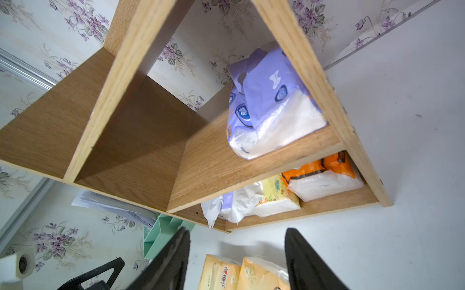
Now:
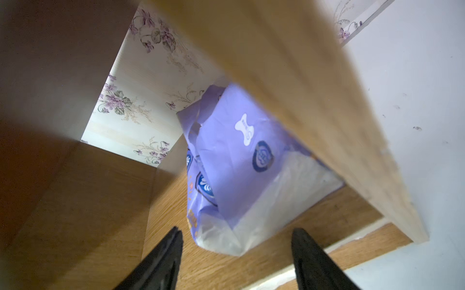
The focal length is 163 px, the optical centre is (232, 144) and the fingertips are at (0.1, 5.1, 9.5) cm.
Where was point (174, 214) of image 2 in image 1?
[208, 142]
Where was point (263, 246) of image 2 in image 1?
[268, 157]
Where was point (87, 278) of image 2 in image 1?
[147, 165]
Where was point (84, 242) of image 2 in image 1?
[147, 144]
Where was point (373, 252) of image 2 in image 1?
[347, 204]
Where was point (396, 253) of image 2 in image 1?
[365, 209]
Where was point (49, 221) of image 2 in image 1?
[128, 123]
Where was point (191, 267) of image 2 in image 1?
[217, 171]
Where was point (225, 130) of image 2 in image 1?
[262, 78]
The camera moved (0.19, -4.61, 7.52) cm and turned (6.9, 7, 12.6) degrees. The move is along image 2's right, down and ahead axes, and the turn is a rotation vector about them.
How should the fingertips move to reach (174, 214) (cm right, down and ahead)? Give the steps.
Match in image 1: (208, 142)
Lens distortion: small, but non-square pixels can throw off triangulation
Depth ≈ 22.4 cm
Right of the camera ≈ -8.0 cm
Down from the camera ≈ 9.0 cm
Offset = (right, down, depth) - fingertips = (-8.0, 9.0, 22.4) - (0.1, 5.1, 9.5) = (-8.1, 3.9, 12.9) cm
Between the fingers? no
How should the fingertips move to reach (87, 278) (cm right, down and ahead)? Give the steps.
Match in image 1: (147, 165)
Lens distortion: small, but non-square pixels can throw off triangulation
Depth ≈ 20.4 cm
Right of the camera ≈ -18.3 cm
Down from the camera ≈ 15.7 cm
Offset = (right, down, depth) - fingertips = (-18.3, 15.7, 20.4) - (0.1, 5.1, 9.5) = (-18.4, 10.6, 10.9) cm
Between the fingers? no
